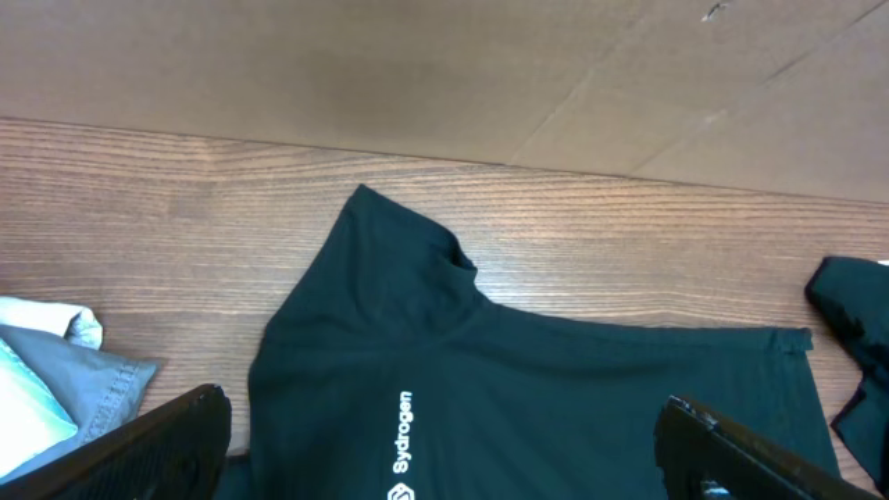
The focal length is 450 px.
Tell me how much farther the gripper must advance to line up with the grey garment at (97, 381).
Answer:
0.16 meters.
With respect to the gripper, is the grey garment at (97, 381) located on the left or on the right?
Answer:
Left.
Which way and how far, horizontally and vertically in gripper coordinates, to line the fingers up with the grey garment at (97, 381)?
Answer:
0.24 meters left / 0.14 meters down.
